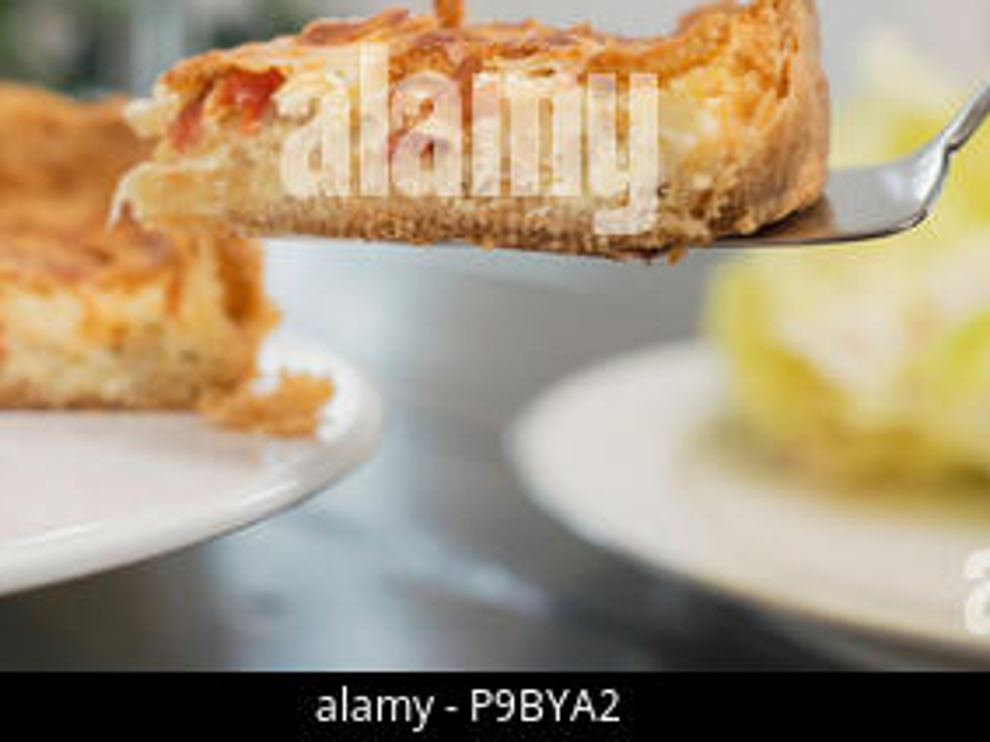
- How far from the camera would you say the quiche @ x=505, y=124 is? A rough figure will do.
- About 446 mm
